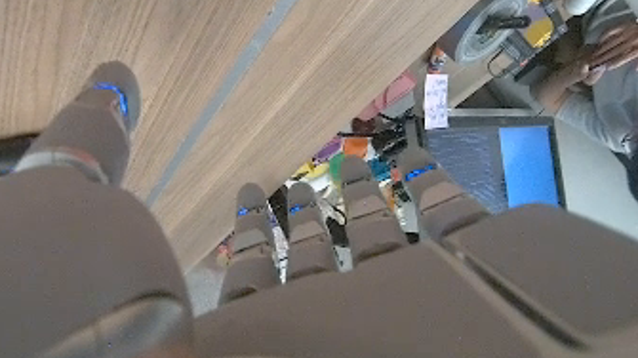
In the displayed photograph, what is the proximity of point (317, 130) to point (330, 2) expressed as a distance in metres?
0.24

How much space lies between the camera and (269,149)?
573 mm

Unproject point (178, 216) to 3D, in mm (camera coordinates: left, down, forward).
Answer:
(213, 52, 606)

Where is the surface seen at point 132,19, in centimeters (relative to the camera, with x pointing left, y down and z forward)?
(12.8, -10.2, 26.8)

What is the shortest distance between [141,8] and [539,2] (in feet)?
2.69

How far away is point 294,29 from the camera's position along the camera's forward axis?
0.38m

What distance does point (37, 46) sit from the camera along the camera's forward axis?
23.9cm

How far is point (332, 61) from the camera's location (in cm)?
46.5

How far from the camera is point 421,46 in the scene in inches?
21.57

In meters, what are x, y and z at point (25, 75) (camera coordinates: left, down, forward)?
(0.201, -0.066, 0.250)

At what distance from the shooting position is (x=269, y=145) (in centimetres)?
56.3

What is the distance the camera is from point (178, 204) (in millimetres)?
570

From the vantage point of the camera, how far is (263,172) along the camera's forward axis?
63.5cm

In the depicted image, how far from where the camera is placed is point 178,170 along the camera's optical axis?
1.599 ft
